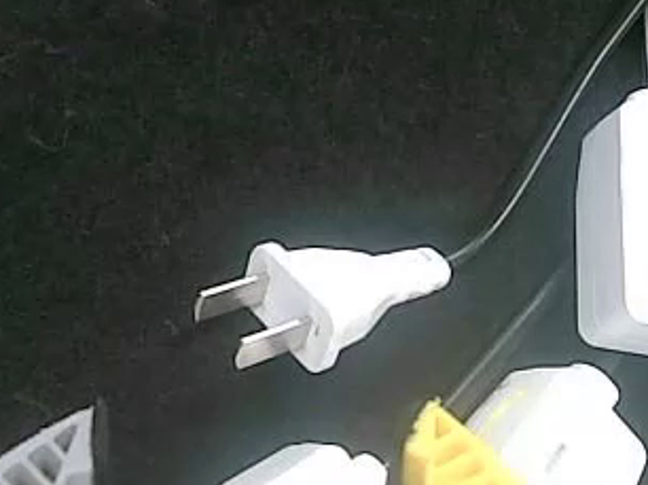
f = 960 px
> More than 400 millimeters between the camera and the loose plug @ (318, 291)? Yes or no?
No.
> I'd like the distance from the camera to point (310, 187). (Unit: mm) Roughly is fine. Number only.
179
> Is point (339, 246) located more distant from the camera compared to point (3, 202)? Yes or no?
Yes.
